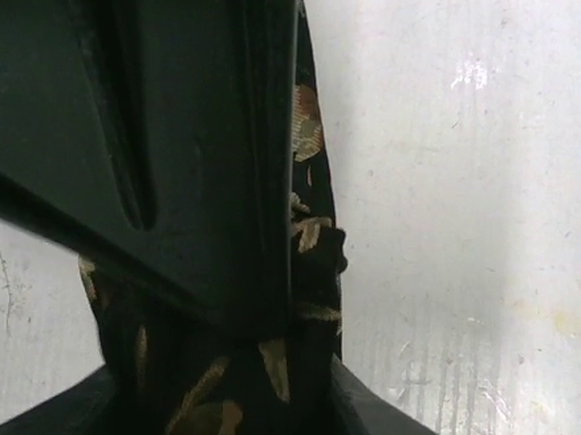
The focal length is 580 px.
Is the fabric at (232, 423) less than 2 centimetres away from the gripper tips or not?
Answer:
Nope
